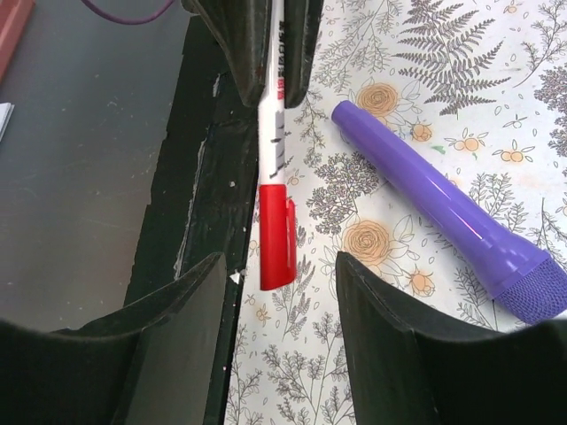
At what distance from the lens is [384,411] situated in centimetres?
7.9

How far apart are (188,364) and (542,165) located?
1.045 feet

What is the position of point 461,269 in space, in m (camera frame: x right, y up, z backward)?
(0.141, -0.042, -0.275)

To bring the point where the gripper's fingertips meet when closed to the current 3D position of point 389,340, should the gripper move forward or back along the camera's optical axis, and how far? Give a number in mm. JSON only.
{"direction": "back", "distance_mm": 75}

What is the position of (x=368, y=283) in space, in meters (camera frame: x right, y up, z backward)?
(0.026, -0.021, -0.108)

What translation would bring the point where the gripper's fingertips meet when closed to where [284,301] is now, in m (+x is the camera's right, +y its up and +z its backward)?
(0.002, -0.055, -0.154)

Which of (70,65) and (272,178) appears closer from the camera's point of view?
(272,178)

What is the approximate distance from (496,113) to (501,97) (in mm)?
18

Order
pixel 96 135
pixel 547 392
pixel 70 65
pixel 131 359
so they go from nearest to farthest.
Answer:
pixel 547 392
pixel 131 359
pixel 96 135
pixel 70 65

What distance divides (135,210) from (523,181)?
0.371 metres

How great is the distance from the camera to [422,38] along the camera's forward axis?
0.356 m

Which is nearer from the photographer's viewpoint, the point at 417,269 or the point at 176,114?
the point at 417,269

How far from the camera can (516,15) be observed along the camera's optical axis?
0.337 metres

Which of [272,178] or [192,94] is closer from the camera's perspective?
[272,178]

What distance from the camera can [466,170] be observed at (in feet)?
0.984

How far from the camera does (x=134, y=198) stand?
38.4 centimetres

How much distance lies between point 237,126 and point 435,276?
0.248 metres

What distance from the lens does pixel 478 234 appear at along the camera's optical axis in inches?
9.64

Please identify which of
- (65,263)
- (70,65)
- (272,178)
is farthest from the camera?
(70,65)

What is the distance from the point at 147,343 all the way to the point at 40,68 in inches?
24.06

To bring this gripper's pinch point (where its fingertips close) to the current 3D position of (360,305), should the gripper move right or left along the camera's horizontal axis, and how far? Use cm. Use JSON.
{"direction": "right", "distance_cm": 2.4}

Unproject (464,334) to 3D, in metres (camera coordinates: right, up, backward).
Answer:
(0.036, -0.023, -0.068)

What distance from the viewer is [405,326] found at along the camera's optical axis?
2.95 inches

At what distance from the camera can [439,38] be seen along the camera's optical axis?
13.79 inches

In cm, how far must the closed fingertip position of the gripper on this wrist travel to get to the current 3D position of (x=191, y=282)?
4.9

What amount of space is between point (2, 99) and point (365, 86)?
52.7 cm

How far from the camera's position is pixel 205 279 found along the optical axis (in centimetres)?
11.2
